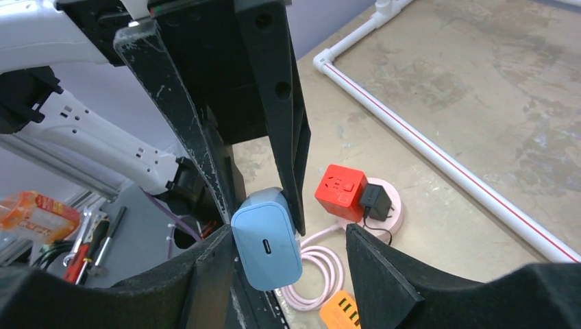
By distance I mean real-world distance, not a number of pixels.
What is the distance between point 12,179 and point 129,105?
35.3 centimetres

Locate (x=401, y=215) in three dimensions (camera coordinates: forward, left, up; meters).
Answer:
(0.445, -0.158, -0.070)

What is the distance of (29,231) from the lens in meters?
0.704

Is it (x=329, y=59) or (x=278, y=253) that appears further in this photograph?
(x=329, y=59)

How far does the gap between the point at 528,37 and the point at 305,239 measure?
534 millimetres

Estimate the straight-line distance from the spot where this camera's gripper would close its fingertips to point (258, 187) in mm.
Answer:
465

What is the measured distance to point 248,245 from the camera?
13.8 cm

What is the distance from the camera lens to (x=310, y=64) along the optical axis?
2.439 feet

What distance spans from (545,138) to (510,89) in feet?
0.354

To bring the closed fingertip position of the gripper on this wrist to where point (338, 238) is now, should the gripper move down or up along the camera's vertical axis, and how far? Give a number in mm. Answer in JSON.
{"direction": "down", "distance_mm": 87}

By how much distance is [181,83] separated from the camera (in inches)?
5.52

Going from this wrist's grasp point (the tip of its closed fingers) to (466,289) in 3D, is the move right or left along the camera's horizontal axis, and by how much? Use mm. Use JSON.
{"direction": "right", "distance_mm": 28}

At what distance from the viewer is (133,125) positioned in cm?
73.6

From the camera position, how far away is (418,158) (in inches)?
19.47

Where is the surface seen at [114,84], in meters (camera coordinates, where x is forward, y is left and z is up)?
(0.656, 0.404, 0.187)

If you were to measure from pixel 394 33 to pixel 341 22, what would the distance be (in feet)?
0.580

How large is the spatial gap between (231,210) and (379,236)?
0.321 metres

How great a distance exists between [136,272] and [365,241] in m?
0.657

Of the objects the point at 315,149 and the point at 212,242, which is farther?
the point at 315,149

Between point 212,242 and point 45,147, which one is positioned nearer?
point 212,242

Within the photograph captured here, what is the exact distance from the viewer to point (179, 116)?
0.147 meters

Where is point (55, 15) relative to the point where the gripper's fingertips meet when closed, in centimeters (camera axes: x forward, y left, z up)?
(7.3, 17.9, 14.1)

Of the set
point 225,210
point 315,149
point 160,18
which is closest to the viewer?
point 160,18

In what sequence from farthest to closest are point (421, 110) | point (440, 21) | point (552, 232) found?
point (440, 21)
point (421, 110)
point (552, 232)

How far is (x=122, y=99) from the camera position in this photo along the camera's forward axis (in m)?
0.684

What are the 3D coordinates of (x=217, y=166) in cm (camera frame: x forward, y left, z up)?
(15.8, 4.2, 0.1)

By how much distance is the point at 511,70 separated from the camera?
50.6 cm
